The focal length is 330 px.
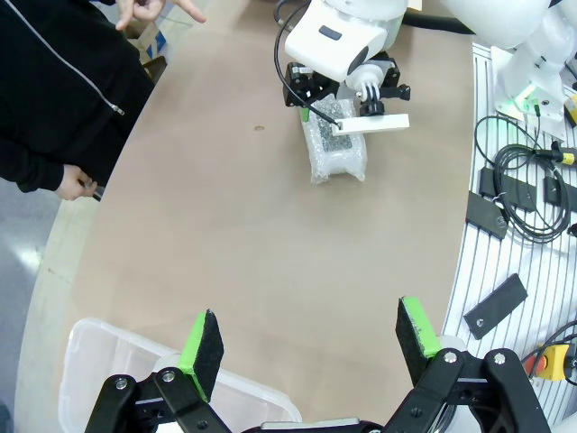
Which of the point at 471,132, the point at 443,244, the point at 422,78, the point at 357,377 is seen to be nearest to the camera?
the point at 357,377

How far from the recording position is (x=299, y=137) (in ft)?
1.690

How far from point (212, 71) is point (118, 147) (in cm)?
32.6

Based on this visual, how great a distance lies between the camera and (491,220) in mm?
582

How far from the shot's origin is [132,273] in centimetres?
48.2

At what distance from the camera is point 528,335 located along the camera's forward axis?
0.527 meters

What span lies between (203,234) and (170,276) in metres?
0.083

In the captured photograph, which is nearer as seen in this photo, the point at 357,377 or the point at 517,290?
the point at 357,377

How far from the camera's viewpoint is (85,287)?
0.482 m

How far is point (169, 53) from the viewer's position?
1.775m

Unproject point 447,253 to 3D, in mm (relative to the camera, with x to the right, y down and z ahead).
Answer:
(240, 48, 449)

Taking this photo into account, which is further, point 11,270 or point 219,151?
point 11,270

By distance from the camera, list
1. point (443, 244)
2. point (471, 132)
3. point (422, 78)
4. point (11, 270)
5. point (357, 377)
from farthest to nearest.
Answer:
point (11, 270) > point (422, 78) > point (471, 132) > point (443, 244) > point (357, 377)

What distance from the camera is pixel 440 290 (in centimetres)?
43.7

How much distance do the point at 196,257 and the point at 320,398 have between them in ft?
0.907

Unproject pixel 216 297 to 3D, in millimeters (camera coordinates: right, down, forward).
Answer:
(-105, 112, 464)

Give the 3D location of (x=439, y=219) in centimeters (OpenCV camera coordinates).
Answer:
(23.2, -0.2, 46.3)

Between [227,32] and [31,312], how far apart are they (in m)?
1.786

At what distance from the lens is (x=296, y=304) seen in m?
0.452

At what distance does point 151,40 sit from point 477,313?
6.666ft

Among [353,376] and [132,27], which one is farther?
[132,27]

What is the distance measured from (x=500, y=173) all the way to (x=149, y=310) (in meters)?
0.735

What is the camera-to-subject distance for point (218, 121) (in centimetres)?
53.7
